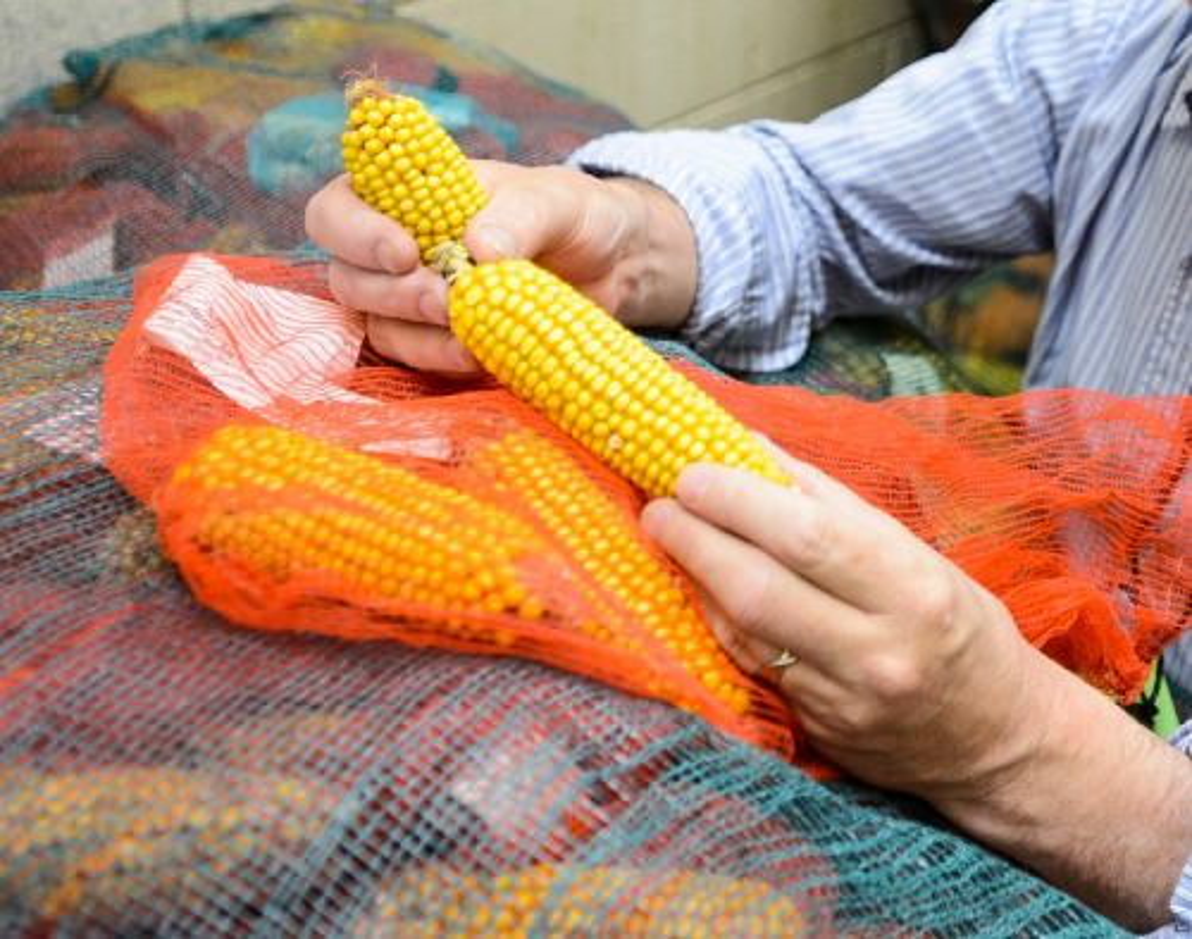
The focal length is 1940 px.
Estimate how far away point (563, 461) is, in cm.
64.6
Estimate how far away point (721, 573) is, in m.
0.598
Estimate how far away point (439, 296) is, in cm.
69.5
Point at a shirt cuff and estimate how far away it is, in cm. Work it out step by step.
Location: (718, 239)
Edges: (656, 132), (780, 368)
Apparent size = √((780 − 656)² + (368 − 132)²) = 267 px
Real size ≈ 12.7 cm
Depth = focal length × real size / apparent size = 1940 × 12.7 / 267 = 92.3 cm
